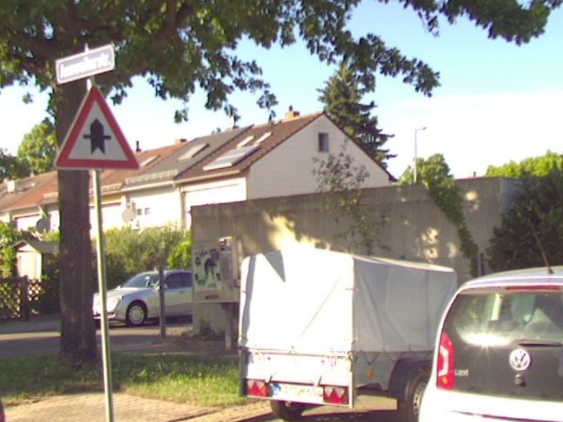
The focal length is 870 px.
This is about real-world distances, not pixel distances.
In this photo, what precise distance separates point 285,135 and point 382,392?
32.9 m

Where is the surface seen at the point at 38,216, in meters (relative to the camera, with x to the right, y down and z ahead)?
(-15.24, 0.32, 53.50)

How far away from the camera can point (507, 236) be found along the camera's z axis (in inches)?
462

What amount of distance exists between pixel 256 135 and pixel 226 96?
31.1 metres

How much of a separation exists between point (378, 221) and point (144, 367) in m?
4.24

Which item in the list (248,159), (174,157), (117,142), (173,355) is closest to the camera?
(117,142)

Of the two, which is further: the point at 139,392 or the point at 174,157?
the point at 174,157

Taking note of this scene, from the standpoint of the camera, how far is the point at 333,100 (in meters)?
65.2

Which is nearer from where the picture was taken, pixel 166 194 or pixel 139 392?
pixel 139 392

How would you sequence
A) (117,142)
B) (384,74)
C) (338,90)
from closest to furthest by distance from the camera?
(117,142), (384,74), (338,90)

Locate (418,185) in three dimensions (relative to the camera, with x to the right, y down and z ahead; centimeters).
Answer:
(197, -36, 1270)

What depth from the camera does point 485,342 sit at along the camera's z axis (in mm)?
5630

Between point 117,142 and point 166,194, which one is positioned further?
point 166,194

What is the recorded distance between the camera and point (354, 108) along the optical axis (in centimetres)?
6588

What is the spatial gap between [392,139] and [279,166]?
28165 mm

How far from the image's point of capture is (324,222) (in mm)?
13732

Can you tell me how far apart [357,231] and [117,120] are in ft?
20.4

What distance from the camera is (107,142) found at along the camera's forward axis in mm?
7531

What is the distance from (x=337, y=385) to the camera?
7.07 metres

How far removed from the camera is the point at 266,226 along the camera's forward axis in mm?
14499

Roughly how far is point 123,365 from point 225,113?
3689 mm

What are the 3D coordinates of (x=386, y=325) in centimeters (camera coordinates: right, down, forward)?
(89, 96, 743)

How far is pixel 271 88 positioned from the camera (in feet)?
42.1
